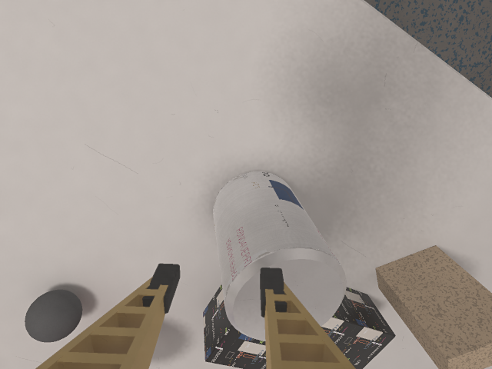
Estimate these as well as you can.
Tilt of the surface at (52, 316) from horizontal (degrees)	48
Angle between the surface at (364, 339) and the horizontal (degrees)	0
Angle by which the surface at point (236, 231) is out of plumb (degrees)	0
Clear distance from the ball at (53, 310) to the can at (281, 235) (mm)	139
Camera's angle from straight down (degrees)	28
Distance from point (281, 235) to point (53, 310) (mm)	207
